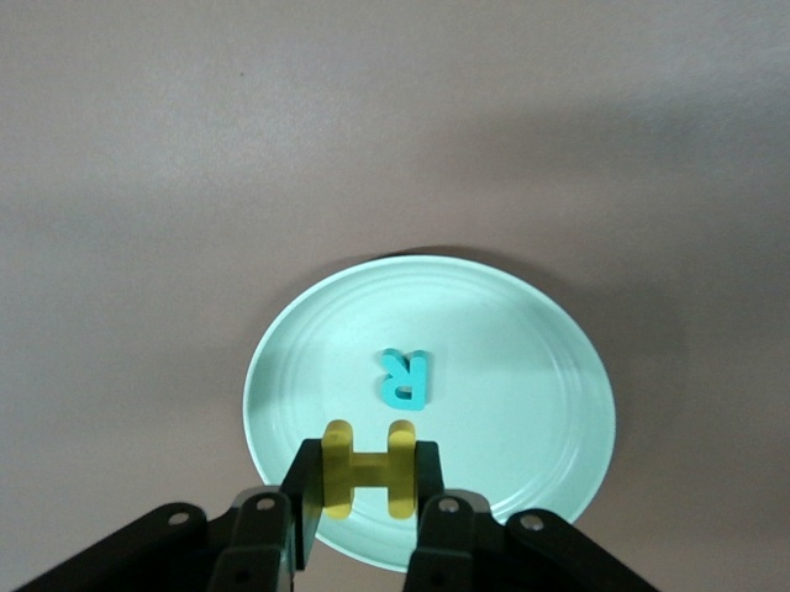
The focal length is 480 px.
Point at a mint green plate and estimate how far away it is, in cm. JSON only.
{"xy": [516, 413], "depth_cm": 27.2}
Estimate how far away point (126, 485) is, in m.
0.324
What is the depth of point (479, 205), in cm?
24.2
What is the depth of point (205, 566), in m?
0.105
